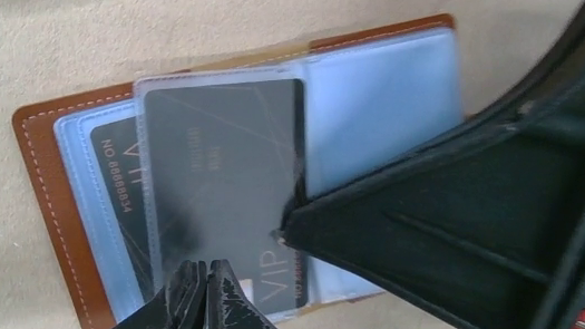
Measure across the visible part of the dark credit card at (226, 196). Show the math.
True size: about 5.2 cm
Edges: (154, 198), (301, 195)
Size in pixels = sqrt((301 - 154)^2 + (198 - 195)^2) = 147 px
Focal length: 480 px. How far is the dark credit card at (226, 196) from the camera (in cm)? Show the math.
Depth = focal length * true size / size in pixels = 480 * 5.2 / 147 = 17.0 cm
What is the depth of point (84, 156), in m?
0.156
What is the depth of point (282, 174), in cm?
16.9
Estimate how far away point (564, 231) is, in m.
0.126
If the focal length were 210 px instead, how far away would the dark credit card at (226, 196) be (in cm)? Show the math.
Depth = focal length * true size / size in pixels = 210 * 5.2 / 147 = 7.4 cm
